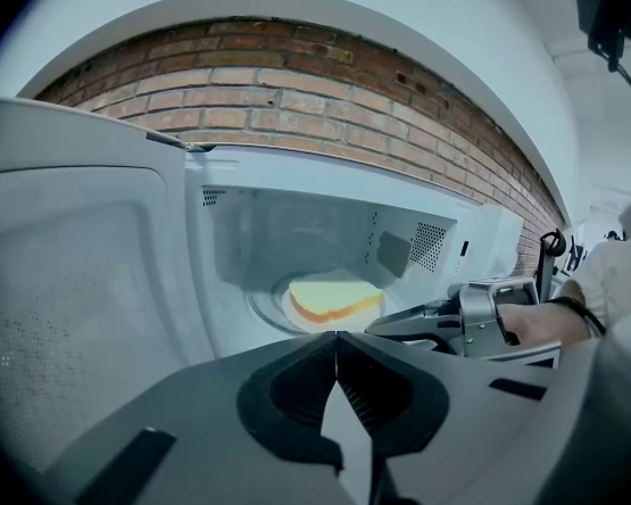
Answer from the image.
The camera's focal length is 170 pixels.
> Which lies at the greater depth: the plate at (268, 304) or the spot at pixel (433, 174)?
the spot at pixel (433, 174)
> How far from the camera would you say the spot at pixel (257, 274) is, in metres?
about 0.352m
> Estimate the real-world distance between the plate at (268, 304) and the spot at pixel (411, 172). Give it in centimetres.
about 50.7cm
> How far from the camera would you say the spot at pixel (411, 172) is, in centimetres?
about 43.4cm
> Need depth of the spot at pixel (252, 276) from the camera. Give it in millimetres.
about 341mm
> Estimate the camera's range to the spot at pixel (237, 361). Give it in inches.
about 2.8in
